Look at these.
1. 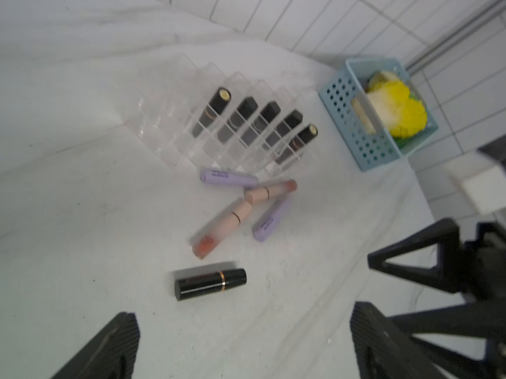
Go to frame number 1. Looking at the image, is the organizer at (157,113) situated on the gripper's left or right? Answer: I'm going with left.
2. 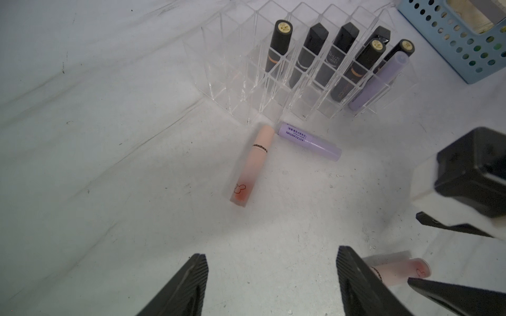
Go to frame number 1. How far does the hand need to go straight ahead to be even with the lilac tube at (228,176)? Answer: Estimated 23.2cm.
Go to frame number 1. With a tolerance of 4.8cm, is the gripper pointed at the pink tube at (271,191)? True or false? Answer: false
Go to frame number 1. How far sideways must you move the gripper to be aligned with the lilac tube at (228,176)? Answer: Estimate: 0.3cm left.
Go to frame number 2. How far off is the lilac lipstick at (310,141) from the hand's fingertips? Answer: 14.8cm away.
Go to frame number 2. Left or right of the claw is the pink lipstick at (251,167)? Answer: Left!
